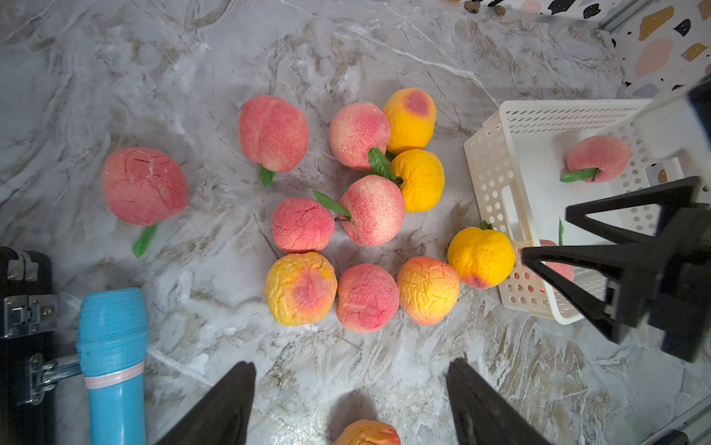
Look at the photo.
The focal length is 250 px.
### Reading the picture upward from its lower edge, which comes last, the pink-red peach at pixel (272,122) or the pink peach at pixel (369,295)?
[A] the pink-red peach
[B] the pink peach
A

### Treated as a south-up map, would the pink-red peach at pixel (272,122) lie to the north of the pink peach at pixel (369,295)?
[A] no
[B] yes
A

